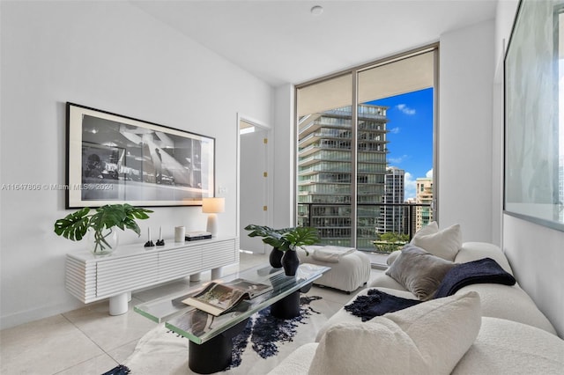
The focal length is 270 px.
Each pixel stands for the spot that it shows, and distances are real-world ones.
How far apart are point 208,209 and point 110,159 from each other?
1202 millimetres

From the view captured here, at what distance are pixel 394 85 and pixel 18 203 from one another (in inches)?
186

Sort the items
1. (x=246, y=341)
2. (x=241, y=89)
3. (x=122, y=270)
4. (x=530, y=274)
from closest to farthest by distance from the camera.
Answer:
(x=530, y=274) < (x=246, y=341) < (x=122, y=270) < (x=241, y=89)

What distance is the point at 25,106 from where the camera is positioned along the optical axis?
86.6 inches

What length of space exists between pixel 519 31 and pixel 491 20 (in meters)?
2.25

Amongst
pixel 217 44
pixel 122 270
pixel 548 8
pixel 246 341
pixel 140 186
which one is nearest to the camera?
pixel 548 8

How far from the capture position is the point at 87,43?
2.57 m

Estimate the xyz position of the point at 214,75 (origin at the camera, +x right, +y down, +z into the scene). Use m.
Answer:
(-0.98, -1.63, 3.89)

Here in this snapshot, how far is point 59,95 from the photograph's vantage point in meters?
2.38

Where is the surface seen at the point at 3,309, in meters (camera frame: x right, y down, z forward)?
(-2.15, 0.94, 2.07)

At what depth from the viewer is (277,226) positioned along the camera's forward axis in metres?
4.91

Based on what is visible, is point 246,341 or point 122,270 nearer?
point 246,341

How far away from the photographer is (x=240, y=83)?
171 inches

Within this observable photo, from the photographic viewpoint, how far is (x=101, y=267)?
2.21m

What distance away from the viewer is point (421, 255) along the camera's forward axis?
1.92 meters

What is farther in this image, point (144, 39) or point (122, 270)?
point (144, 39)

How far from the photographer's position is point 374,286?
6.55 feet

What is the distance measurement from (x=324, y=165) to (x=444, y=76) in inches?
82.7

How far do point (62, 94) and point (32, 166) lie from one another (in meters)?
0.69

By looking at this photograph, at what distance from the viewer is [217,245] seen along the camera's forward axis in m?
3.27

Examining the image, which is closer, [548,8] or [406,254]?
[548,8]

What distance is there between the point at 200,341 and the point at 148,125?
255cm

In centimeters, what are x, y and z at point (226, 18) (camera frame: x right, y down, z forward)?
(-64, -198, 314)
